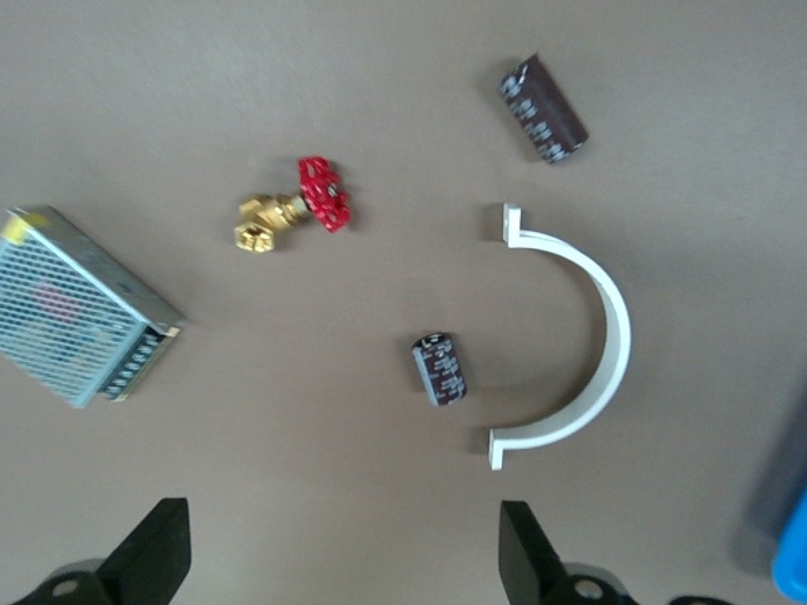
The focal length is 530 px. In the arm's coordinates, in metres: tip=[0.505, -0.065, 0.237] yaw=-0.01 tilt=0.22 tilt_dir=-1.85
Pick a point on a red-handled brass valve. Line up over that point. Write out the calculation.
Red-handled brass valve: at (266, 215)
Where the gripper would land: (381, 316)
Offset right in the image: about -0.074 m
Offset up in the image: about 0.079 m
Image right, in the arm's axes = (cos(yaw), sin(yaw)) = (cos(-0.01), sin(-0.01)) = (1.000, -0.010)
Image up, in the arm's axes = (-sin(yaw), cos(yaw)) = (0.010, 1.000)
Move = offset right * image right + offset up * image up = -0.074 * (1.000, -0.010) + 0.079 * (0.010, 1.000) = (-0.073, 0.080) m
Target = tip + move = (0.505, -0.065) + (-0.073, 0.080) = (0.432, 0.015) m
Distance to move = sqrt((-0.073)^2 + 0.080^2) = 0.108 m
Lined up to begin with (within 0.02 m)? 0.108 >= 0.02, so no
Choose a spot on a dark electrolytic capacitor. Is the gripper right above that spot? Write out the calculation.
Dark electrolytic capacitor: at (530, 92)
Where the gripper would land: (381, 316)
Offset right in the image: about 0.096 m
Offset up in the image: about 0.149 m
Image right, in the arm's axes = (cos(yaw), sin(yaw)) = (cos(-0.01), sin(-0.01)) = (1.000, -0.010)
Image up, in the arm's axes = (-sin(yaw), cos(yaw)) = (0.010, 1.000)
Move = offset right * image right + offset up * image up = 0.096 * (1.000, -0.010) + 0.149 * (0.010, 1.000) = (0.097, 0.148) m
Target = tip + move = (0.505, -0.065) + (0.097, 0.148) = (0.602, 0.083) m
Distance to move = sqrt(0.097^2 + 0.148^2) = 0.177 m
Lined up (within 0.02 m)? 0.177 >= 0.02, so no
